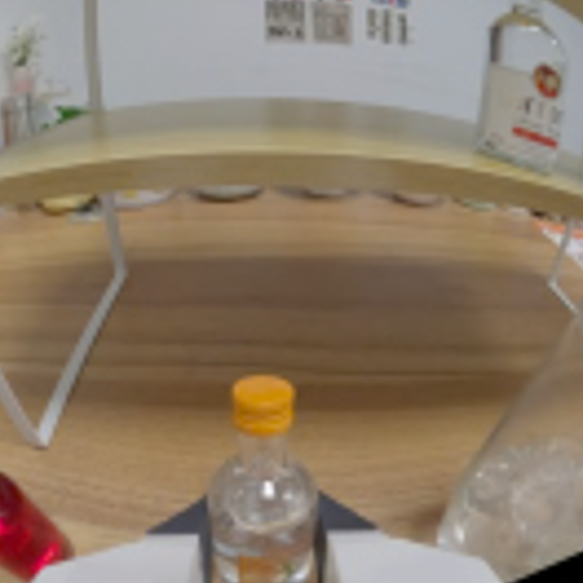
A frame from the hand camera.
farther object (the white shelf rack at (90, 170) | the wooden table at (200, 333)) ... the wooden table
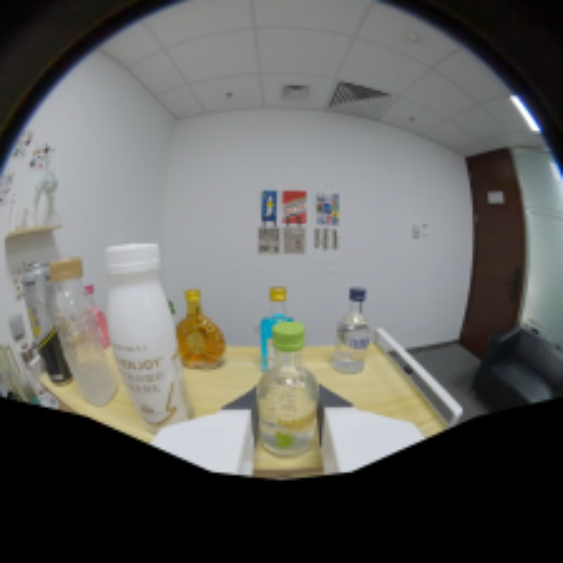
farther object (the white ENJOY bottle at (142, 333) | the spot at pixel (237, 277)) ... the spot at pixel (237, 277)
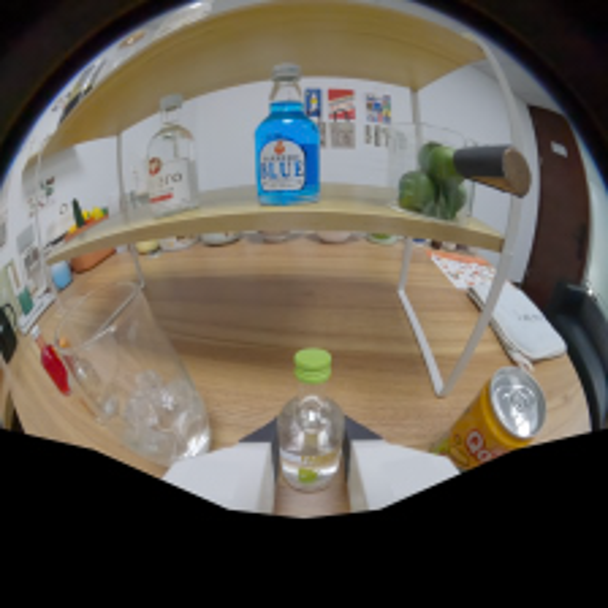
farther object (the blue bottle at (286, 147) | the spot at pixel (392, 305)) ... the spot at pixel (392, 305)
